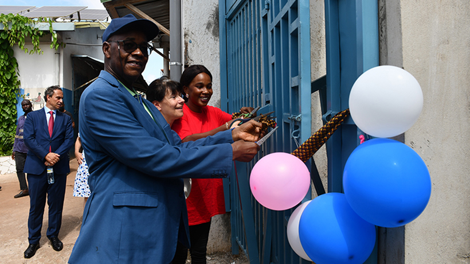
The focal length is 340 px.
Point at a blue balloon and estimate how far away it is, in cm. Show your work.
Position in the image: (386, 183)
Opposite edges: (355, 148), (417, 216)
Span in pixels = √((417 - 355)² + (216 - 148)²) = 92 px
True span ≈ 25.0 cm
Depth = focal length · true span / span in pixels = 340 · 25.0 / 92 = 92.4 cm
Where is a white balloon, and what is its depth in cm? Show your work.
Position in the image: (386, 101)
Opposite edges: (351, 117), (419, 85)
Span in pixels = √((419 - 351)² + (117 - 85)²) = 75 px
True span ≈ 20.9 cm
Depth = focal length · true span / span in pixels = 340 · 20.9 / 75 = 94.7 cm
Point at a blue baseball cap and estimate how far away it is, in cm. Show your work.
Position in the image: (130, 26)
Opposite edges: (108, 27), (157, 27)
Span in pixels = 157 - 108 = 49 px
True span ≈ 20.5 cm
Depth = focal length · true span / span in pixels = 340 · 20.5 / 49 = 142.2 cm
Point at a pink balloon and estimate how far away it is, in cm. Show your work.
Position in the image: (279, 181)
Opposite edges: (250, 187), (309, 173)
Span in pixels = √((309 - 250)² + (187 - 173)²) = 61 px
True span ≈ 21.7 cm
Depth = focal length · true span / span in pixels = 340 · 21.7 / 61 = 121.0 cm
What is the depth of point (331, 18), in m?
1.354
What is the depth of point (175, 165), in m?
1.286
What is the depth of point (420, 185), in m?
0.903
